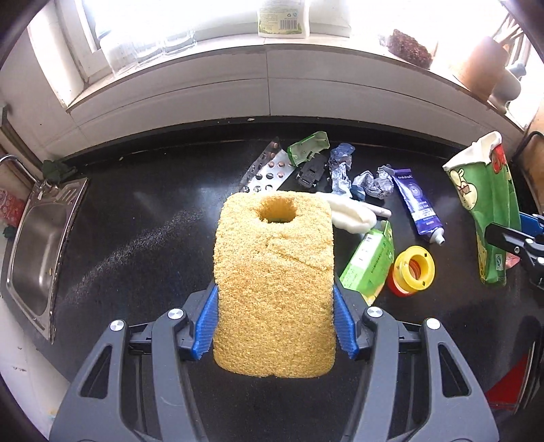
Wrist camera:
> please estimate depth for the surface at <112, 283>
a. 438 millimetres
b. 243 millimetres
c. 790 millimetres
b
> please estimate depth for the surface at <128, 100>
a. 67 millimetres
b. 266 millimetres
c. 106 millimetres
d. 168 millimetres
b
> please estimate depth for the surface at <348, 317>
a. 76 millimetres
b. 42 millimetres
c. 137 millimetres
a
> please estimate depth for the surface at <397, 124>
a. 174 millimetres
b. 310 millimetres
b
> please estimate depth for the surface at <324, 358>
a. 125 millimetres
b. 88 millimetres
b
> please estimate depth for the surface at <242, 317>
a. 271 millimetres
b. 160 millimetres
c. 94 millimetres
c
